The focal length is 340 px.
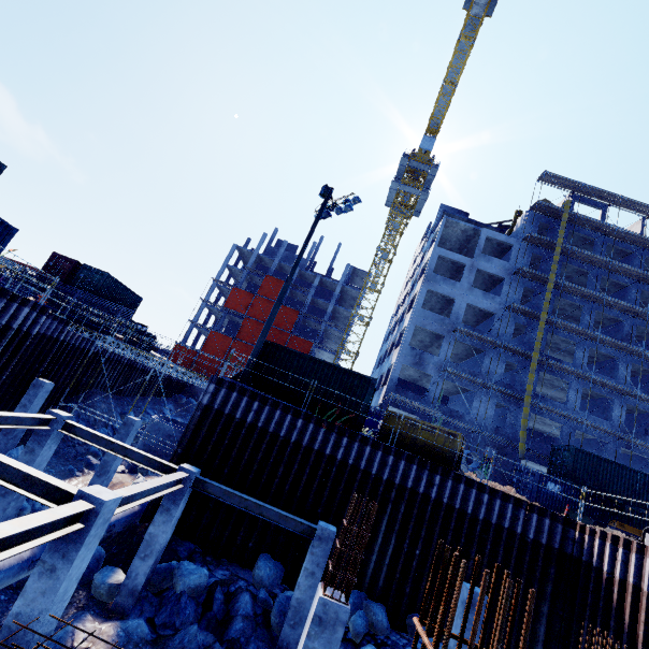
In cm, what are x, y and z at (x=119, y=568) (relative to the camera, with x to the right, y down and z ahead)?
(-674, 806, 1137)

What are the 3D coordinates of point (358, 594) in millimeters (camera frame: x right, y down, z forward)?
(1225, 9700, 12189)

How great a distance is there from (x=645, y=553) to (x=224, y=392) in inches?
609

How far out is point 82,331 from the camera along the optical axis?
76.4ft

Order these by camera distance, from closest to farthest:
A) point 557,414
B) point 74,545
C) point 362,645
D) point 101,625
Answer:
point 74,545 < point 101,625 < point 362,645 < point 557,414

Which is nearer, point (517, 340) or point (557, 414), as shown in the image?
point (557, 414)

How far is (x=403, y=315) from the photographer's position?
133 feet

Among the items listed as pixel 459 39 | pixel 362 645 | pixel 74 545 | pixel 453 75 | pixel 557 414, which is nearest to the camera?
pixel 74 545

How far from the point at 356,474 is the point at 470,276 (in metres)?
26.3

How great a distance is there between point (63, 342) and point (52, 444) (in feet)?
42.0

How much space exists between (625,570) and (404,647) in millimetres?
7596

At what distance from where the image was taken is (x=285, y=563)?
12737 millimetres

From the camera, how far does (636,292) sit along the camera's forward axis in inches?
1313

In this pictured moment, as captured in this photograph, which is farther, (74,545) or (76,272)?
(76,272)

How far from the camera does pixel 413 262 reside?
2045 inches

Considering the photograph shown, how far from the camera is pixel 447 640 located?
6.58 feet

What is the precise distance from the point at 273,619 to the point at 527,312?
31.1 metres

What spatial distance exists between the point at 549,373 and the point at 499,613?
114ft

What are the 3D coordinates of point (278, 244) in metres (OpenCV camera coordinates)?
(-9.27, -16.35, 70.79)

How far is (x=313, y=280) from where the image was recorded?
62784 millimetres

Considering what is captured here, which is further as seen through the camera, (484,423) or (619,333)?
(619,333)

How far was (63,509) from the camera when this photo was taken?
6014mm

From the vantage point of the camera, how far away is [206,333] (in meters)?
59.4
